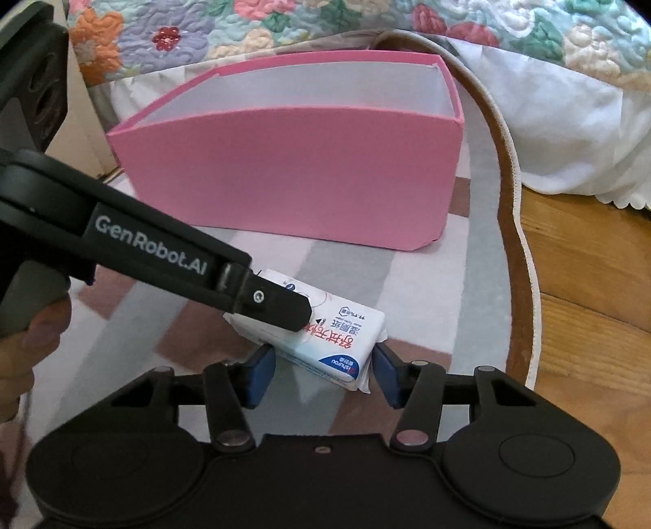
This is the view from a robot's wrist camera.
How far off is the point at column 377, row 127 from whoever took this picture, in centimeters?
Around 14.3 centimeters.
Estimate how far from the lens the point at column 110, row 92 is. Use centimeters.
Around 34.0 centimeters.
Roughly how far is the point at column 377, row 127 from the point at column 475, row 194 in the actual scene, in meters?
Around 0.164 meters.
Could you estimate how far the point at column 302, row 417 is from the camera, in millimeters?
Around 150 millimeters.
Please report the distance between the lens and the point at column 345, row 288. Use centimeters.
Around 20.1 centimeters.
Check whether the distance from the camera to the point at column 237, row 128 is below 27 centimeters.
Yes.
